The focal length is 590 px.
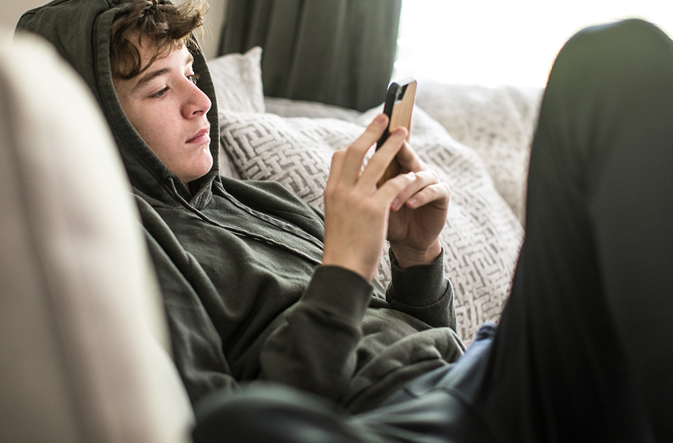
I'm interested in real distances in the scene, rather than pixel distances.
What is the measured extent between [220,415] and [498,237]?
1.19 metres

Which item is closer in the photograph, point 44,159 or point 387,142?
point 44,159

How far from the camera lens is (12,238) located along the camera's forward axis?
0.41 m

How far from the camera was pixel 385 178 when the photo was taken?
32.7 inches

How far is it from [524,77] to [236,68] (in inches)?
68.8

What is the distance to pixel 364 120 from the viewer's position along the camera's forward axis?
1849mm

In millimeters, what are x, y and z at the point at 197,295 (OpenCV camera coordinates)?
(-192, 103, 818)

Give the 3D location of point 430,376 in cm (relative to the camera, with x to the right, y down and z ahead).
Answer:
(12, 19, 74)

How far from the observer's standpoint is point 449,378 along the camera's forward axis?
0.70 metres

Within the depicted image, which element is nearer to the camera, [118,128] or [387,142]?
[387,142]

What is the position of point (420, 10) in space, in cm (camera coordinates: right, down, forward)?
(40, -101, 281)

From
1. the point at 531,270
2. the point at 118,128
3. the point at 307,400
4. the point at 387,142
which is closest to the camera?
the point at 307,400

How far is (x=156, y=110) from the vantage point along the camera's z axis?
1.01m

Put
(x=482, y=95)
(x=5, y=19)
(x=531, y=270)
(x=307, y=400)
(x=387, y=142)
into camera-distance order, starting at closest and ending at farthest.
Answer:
1. (x=307, y=400)
2. (x=531, y=270)
3. (x=387, y=142)
4. (x=5, y=19)
5. (x=482, y=95)

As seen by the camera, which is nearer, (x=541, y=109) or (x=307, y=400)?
(x=307, y=400)

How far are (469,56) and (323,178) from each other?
1.84m

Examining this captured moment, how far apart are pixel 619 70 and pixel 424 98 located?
5.16ft

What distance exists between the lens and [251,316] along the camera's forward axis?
866 millimetres

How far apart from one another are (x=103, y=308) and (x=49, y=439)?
10 cm

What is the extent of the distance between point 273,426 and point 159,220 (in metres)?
0.48

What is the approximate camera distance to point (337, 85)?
255cm

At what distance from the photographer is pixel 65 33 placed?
99cm

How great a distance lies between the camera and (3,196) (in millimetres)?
406
